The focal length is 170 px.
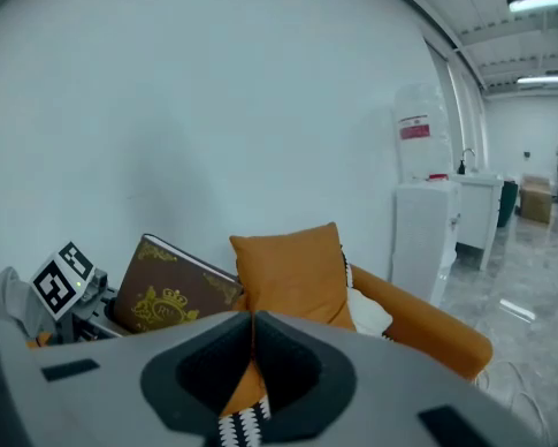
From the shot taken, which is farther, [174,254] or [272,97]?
[272,97]

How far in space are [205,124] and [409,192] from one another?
97.3 cm

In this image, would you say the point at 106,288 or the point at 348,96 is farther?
the point at 348,96

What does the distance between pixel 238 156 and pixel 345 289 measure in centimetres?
59.2

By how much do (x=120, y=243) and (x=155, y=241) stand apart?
44.9 centimetres

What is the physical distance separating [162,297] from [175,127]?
52.1 cm

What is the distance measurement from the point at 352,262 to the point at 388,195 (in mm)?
404

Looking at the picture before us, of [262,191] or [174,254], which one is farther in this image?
[262,191]

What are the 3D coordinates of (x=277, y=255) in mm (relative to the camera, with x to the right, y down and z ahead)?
(-3, 104, 565)

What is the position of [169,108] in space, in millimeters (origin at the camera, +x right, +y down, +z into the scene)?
(-339, -378, 432)

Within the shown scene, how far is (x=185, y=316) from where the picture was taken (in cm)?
19.4

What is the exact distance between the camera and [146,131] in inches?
16.43

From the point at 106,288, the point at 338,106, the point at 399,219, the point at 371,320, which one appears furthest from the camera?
the point at 399,219

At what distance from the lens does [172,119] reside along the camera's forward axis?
442mm

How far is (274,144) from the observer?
59.4cm

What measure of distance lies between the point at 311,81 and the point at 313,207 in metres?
0.526

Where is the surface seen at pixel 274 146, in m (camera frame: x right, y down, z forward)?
(-0.011, -0.274, 0.596)

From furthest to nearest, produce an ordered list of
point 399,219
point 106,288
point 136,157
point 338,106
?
point 399,219
point 338,106
point 136,157
point 106,288

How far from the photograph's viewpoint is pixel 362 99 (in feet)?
2.368

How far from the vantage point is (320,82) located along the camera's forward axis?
24.47 inches

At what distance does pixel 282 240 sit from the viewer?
59.7 cm

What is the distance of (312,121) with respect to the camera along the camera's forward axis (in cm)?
63.7

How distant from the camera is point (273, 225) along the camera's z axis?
0.648 meters
